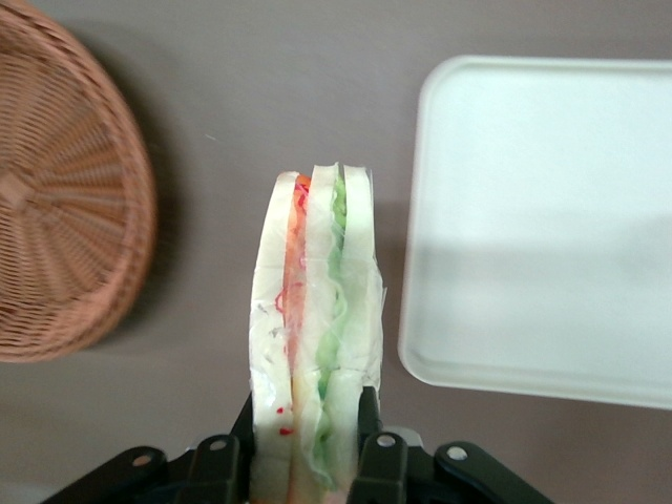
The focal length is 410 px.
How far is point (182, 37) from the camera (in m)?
0.322
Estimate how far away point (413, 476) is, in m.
0.104
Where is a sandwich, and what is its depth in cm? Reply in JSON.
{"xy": [313, 336], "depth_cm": 15.0}
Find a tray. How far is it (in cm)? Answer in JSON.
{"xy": [546, 225], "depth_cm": 31.9}
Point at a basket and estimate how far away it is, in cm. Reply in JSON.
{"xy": [63, 242], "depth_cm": 35.8}
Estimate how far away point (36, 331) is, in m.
0.358
